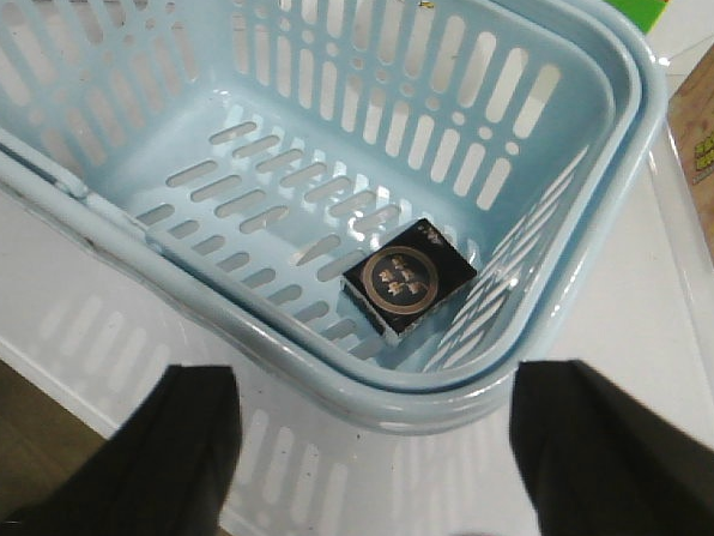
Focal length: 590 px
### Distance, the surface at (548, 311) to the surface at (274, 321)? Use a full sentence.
distance from the surface at (548, 311) to the surface at (274, 321) is roughly 4 in

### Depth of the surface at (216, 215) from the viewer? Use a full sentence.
The distance between the lens and the surface at (216, 215) is 16 in.

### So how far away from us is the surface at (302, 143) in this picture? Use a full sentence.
The surface at (302, 143) has a depth from the camera of 18 in.

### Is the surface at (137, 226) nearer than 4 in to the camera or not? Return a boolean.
False

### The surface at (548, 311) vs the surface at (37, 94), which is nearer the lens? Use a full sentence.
Depth-wise, of the surface at (548, 311) and the surface at (37, 94), the nearer is the surface at (548, 311).

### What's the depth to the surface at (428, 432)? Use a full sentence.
The depth at the surface at (428, 432) is 8 in.

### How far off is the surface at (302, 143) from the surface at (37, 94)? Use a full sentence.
From the surface at (37, 94) to the surface at (302, 143) it is 7 in.

